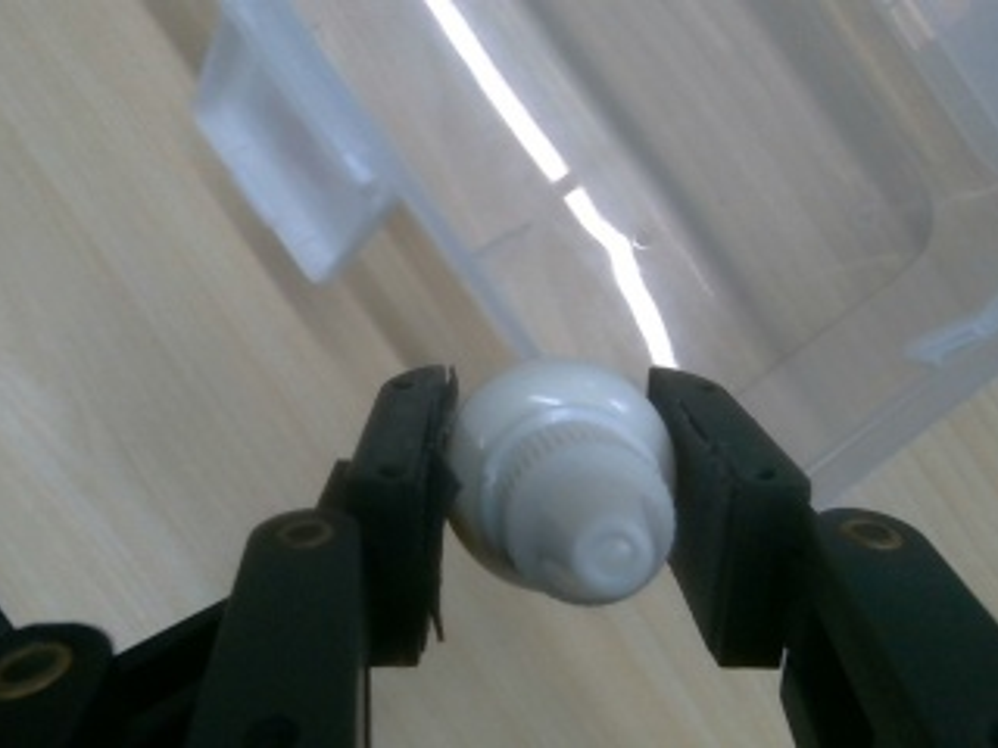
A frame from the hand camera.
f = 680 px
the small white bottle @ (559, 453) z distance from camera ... 8 cm
